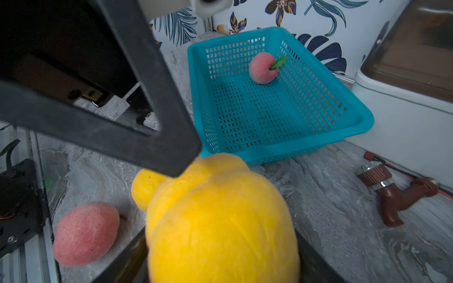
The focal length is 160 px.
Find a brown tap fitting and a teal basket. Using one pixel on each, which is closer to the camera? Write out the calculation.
Brown tap fitting: pixel (397, 199), depth: about 23.7 cm
Teal basket: pixel (274, 121), depth: about 37.3 cm
Compare the depths: 23.7 < 37.3
Closer to the camera: brown tap fitting
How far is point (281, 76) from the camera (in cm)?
42.6
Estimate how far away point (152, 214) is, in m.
0.080
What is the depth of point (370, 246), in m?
0.230
